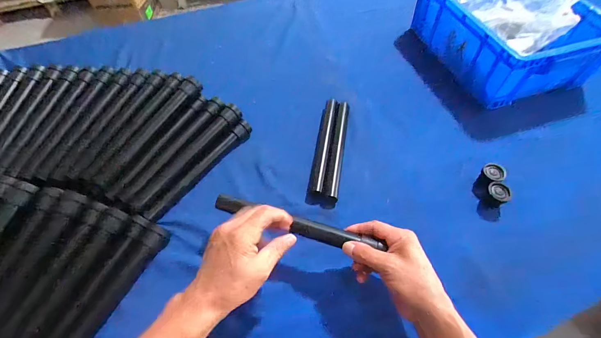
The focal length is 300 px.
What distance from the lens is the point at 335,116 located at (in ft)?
1.92

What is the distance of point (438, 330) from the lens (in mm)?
319

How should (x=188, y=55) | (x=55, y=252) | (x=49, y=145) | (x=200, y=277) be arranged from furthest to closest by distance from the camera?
(x=188, y=55) > (x=49, y=145) > (x=55, y=252) > (x=200, y=277)

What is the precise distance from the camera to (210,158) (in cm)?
54.9

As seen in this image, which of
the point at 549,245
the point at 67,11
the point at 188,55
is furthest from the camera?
the point at 67,11

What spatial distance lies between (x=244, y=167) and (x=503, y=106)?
1.690 ft

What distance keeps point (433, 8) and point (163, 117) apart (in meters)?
0.61

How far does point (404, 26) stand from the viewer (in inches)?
29.14

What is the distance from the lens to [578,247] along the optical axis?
1.051 feet

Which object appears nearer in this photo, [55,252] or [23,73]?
[55,252]

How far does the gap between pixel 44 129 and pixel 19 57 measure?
41.4 cm

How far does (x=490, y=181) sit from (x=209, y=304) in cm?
44.3

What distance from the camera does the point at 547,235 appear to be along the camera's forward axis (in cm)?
37.2

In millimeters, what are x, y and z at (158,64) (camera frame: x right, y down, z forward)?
(-361, -266, 761)

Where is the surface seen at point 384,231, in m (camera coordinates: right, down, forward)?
(0.107, 0.080, 0.380)

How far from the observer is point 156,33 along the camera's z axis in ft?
2.50

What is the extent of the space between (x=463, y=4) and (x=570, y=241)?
51.2 centimetres

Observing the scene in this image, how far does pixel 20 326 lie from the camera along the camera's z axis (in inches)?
15.51

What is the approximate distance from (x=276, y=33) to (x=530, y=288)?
73.8 cm

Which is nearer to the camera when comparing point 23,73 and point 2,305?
point 2,305

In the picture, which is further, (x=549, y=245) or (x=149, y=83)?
(x=149, y=83)

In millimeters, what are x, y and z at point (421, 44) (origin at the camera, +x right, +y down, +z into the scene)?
(290, -300, 719)

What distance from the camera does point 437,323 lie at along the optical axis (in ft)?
1.05
